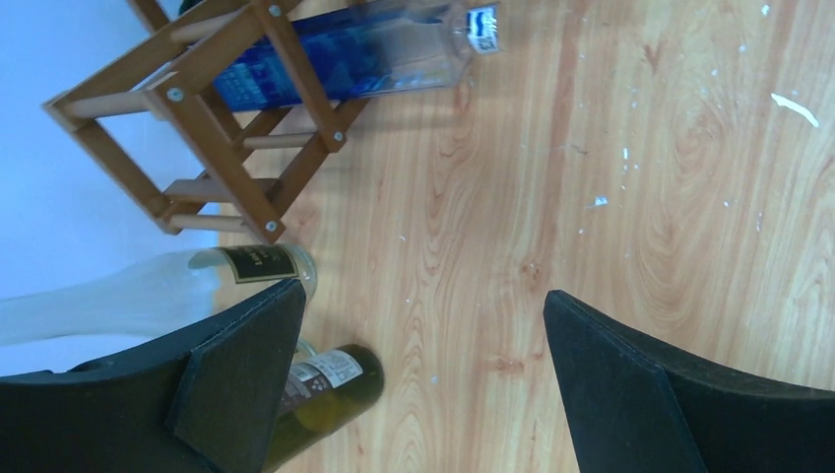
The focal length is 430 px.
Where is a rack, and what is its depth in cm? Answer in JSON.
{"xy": [224, 145], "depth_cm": 26.3}
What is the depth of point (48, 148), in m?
0.427
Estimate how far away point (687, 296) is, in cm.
32.0
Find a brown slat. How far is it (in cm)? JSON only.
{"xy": [277, 25], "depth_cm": 30.1}
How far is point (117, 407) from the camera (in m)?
0.062
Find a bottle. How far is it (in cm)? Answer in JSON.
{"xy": [335, 381], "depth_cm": 39.1}
